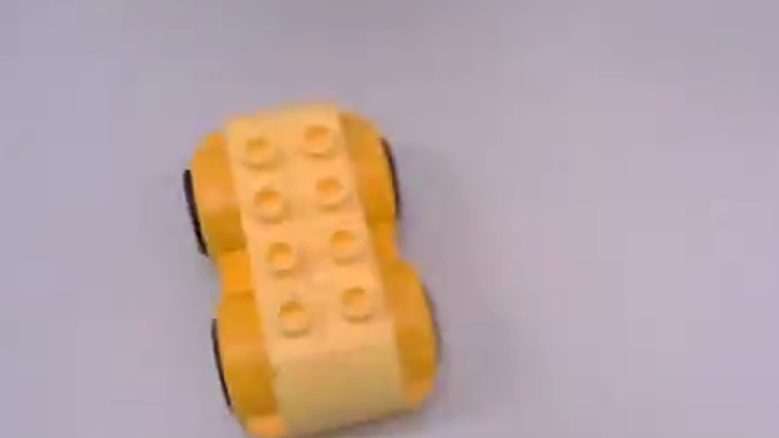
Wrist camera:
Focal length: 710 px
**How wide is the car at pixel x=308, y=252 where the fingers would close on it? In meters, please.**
0.049 m

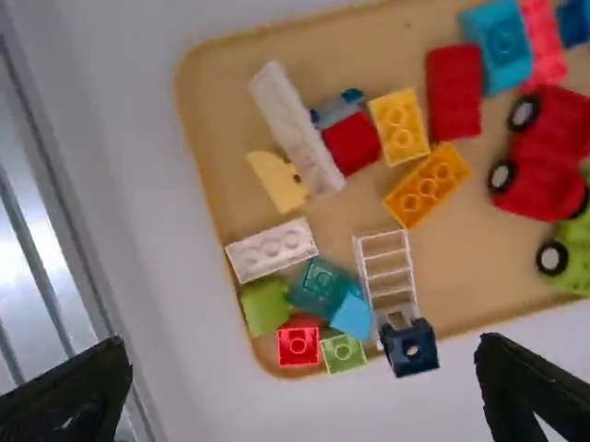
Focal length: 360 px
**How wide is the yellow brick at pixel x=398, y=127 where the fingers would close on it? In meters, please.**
0.033 m

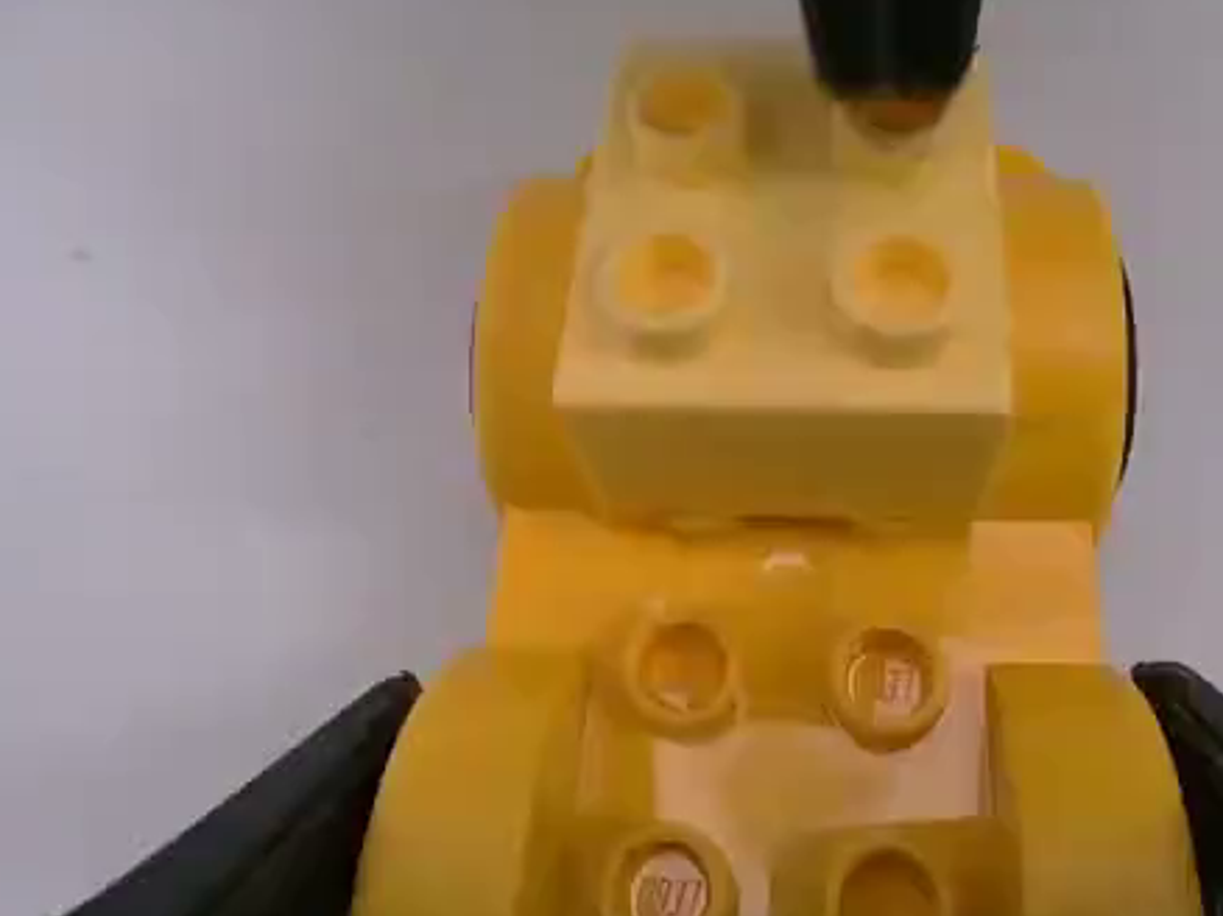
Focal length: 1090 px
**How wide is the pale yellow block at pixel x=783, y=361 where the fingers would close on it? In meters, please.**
0.033 m

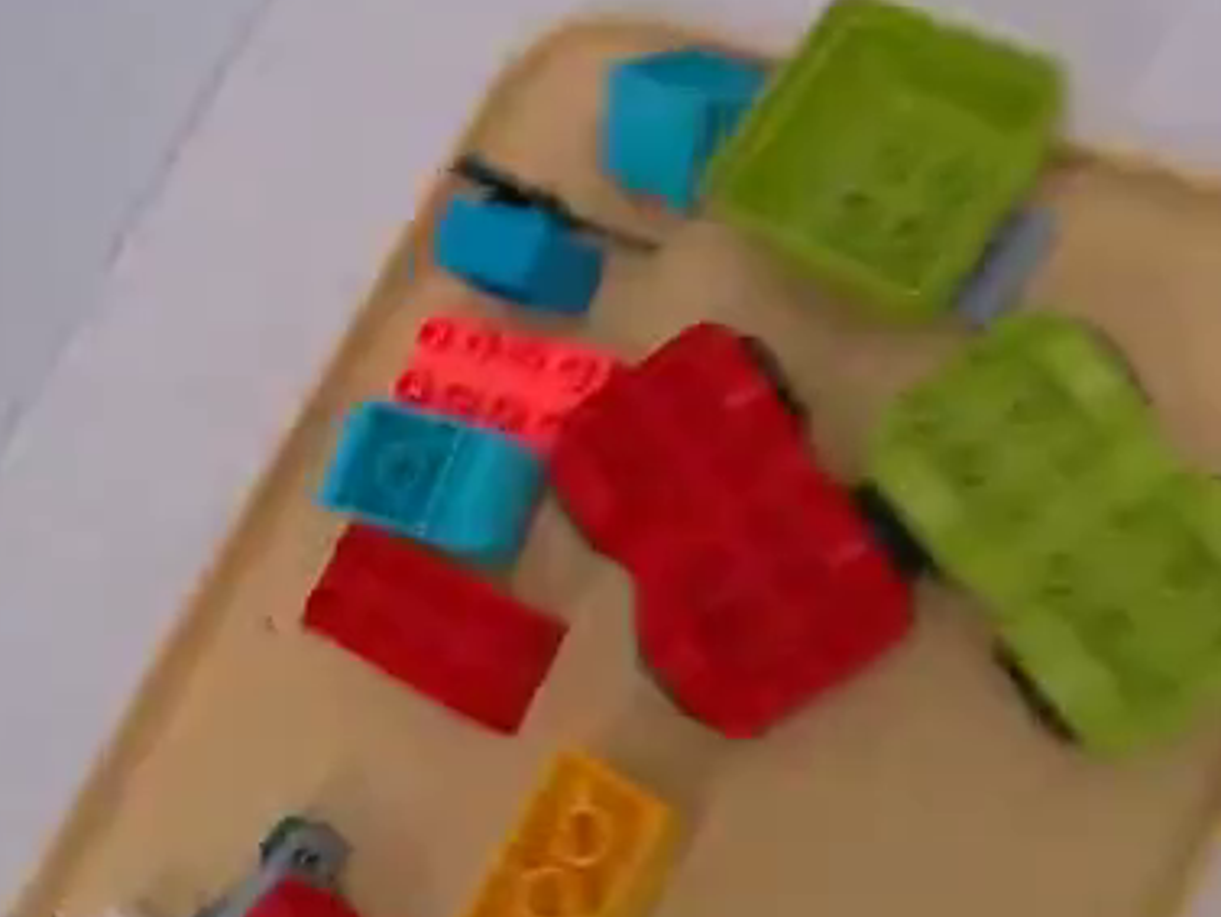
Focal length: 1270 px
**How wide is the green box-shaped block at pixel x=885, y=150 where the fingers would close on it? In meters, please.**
0.066 m

